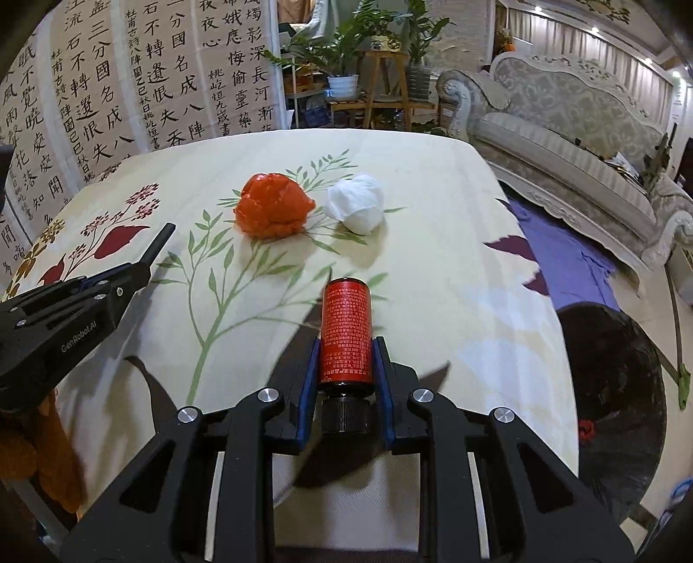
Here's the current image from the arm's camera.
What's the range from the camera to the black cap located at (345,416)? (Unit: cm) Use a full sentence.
Relative to the camera, the black cap located at (345,416) sits at a depth of 9.4 cm.
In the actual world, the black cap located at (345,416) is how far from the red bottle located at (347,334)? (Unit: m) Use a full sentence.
Going straight from the black cap located at (345,416) to the red bottle located at (347,334) covers 0.034 m.
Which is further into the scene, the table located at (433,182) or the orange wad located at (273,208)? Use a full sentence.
Between the table located at (433,182) and the orange wad located at (273,208), the object deeper in the scene is the table.
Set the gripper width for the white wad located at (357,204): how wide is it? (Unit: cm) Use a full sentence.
The width of the white wad located at (357,204) is 4.3 cm.
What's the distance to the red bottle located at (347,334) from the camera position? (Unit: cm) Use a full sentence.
From the viewpoint of this photo, the red bottle located at (347,334) is 11.0 cm away.
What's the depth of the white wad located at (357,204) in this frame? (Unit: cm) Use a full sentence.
The camera sees the white wad located at (357,204) at a depth of 16.9 cm.
